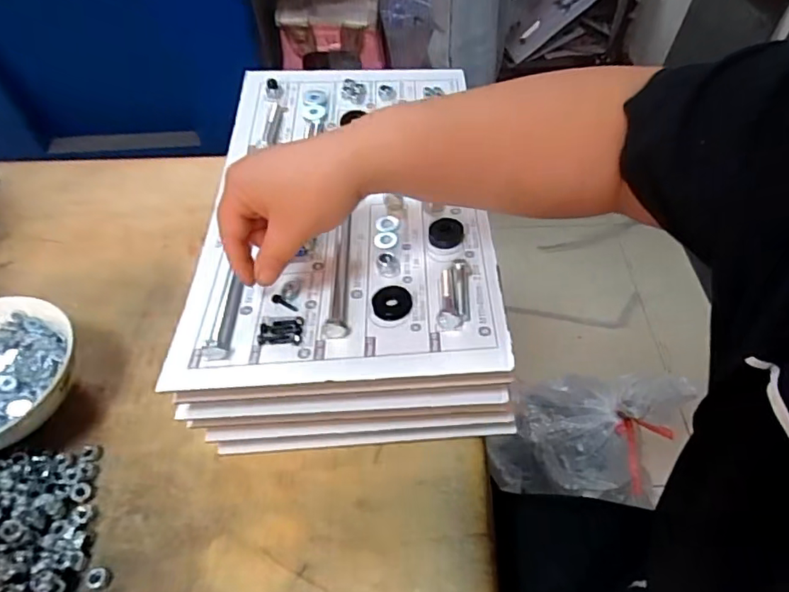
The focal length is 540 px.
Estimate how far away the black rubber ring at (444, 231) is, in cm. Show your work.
Edges: (428, 233), (464, 233)
True span ≈ 3.0 cm
Span in the image = 464 − 428 = 36 px
Distance from the camera = focal length × true span ÷ span in the image = 540 × 3.0 ÷ 36 = 45.0 cm
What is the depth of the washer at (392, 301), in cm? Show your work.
Edges: (371, 303), (413, 303)
True span ≈ 3.1 cm
Span in the image = 413 − 371 = 42 px
Distance from the camera = focal length × true span ÷ span in the image = 540 × 3.1 ÷ 42 = 39.9 cm
